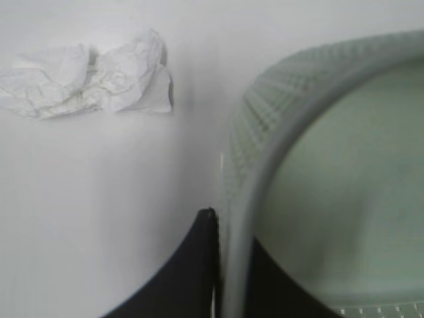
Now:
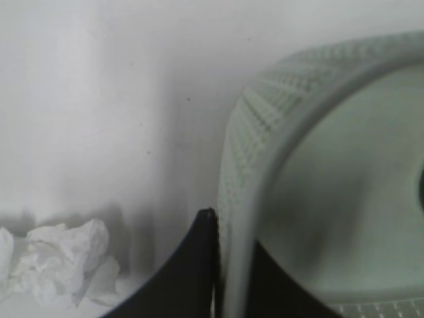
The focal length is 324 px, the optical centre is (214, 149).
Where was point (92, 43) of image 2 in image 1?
out of view
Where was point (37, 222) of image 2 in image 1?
[102, 54]
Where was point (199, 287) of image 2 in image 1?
on the gripper
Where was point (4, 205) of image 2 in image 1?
[77, 37]
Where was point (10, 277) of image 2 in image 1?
[84, 88]
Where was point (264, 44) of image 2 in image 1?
out of view
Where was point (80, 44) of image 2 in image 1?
out of view
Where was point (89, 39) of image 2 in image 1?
out of view
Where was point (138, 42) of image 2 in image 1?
out of view
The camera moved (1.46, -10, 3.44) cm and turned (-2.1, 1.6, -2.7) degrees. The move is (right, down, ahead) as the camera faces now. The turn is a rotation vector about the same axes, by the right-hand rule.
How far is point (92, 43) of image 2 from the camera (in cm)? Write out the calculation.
In image 1: out of view, so can't triangulate
Depth by eye ≈ 13.7 cm
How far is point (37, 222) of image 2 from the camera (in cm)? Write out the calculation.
In image 1: (102, 54)
Lens distortion: small
With the camera's turn undone = (102, 54) rotated by (2.1, -1.6, 2.7) degrees = (95, 34)
Disparity in y = 34 − 222 = -188 px
Pixels from centre = 34 − 149 = -115 px
Depth = (focal length × move down − pixels from centre × move ahead) ÷ disparity = (324 × (-10) − (-115) × 3.44) ÷ (-188) = (-3240 − (-395.6)) ÷ (-188) = -2844.4 ÷ (-188) = 15.1 cm
